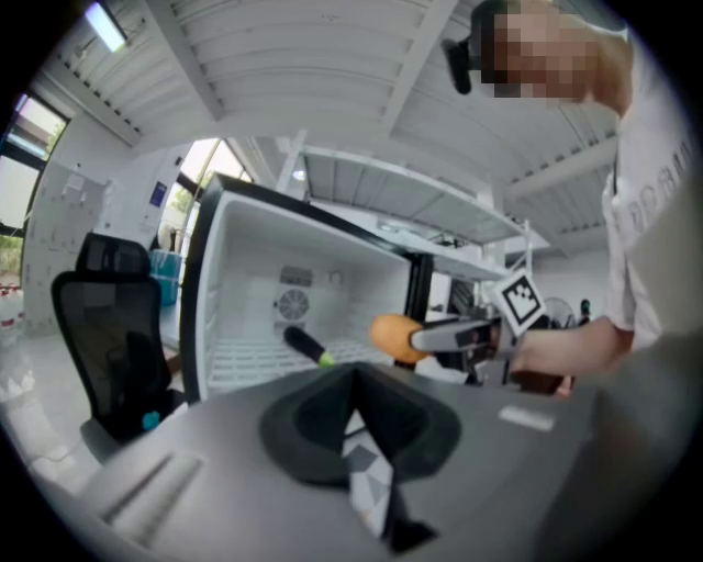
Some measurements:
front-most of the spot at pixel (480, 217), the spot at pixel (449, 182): The spot at pixel (480, 217).
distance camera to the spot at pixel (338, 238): 27 centimetres.
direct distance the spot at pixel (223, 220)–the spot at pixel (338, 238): 17 centimetres.
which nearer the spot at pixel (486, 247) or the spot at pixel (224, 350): The spot at pixel (224, 350).
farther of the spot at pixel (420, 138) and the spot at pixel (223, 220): The spot at pixel (420, 138).
